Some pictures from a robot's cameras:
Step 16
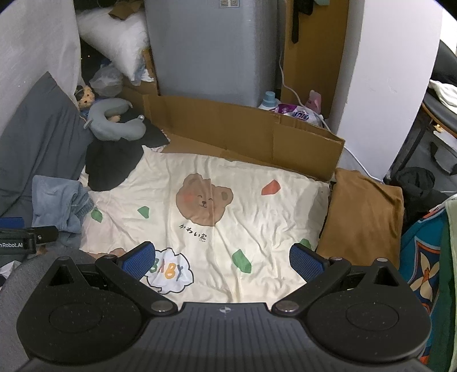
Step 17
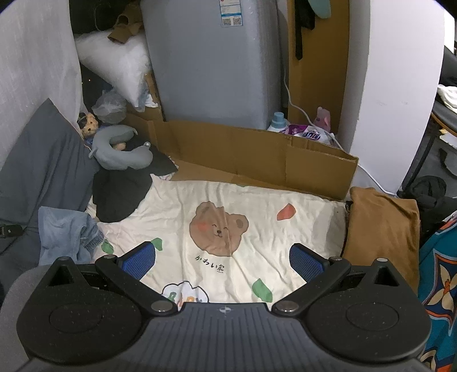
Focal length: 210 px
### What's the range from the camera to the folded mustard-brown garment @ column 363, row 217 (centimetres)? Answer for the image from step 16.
Depth: 49.1 cm.

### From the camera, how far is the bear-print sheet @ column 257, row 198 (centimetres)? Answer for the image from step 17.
76.0 cm from the camera.

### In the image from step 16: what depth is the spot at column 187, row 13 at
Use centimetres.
I'd estimate 54.0 cm.

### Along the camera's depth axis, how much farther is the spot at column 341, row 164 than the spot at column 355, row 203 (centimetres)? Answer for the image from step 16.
It's 14.0 cm farther away.

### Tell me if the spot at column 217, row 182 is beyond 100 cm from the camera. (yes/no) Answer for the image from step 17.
No

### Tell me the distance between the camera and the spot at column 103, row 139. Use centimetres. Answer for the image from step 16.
The depth is 76.8 cm.

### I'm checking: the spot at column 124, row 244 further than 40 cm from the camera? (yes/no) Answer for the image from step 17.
Yes

